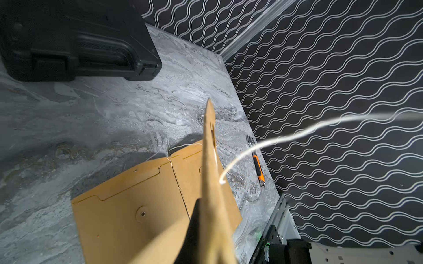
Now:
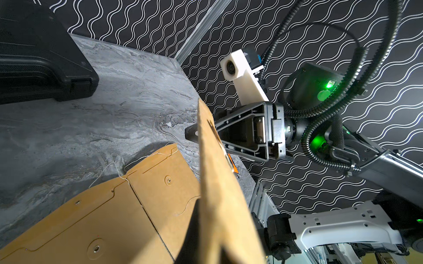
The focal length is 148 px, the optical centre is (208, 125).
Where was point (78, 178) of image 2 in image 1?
[135, 150]
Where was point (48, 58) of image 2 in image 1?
[129, 43]
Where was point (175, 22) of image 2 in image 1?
[229, 20]
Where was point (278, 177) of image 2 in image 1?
[305, 197]
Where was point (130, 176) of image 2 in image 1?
[173, 159]
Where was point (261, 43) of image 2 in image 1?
[317, 52]
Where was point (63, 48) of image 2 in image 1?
[140, 34]
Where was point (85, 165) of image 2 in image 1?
[141, 140]
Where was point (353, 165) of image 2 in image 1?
moved
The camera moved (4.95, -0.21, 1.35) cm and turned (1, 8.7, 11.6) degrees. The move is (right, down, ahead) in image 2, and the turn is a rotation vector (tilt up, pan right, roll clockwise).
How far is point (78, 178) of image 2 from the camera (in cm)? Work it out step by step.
Same point in image 1: (135, 150)
Lens distortion: small
With the camera's turn undone = (135, 150) rotated by (-1, -8.7, -11.6) degrees = (112, 173)
Parallax in x = 112 - 78 = 34 px
Pixels from centre = 112 - 208 = -96 px
Depth = (focal length * move right - pixels from centre * move ahead) / parallax = (148 * 4.95 - (-96) * 1.35) / 34 = (732.6 - (-129.6)) / 34 = 862.2 / 34 = 25.4 cm
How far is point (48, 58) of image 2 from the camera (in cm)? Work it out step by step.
Same point in image 1: (129, 43)
Lens distortion: small, but non-square pixels can throw off triangulation
Depth ≈ 25.5 cm
